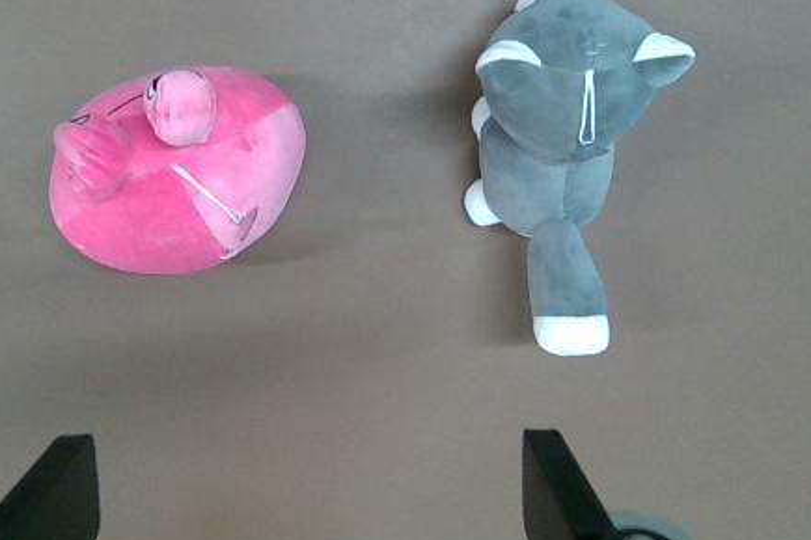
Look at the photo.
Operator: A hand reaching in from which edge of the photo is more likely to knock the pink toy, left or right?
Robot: left
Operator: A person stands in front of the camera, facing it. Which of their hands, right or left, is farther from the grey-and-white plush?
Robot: right
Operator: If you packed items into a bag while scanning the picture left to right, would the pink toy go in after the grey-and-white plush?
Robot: no
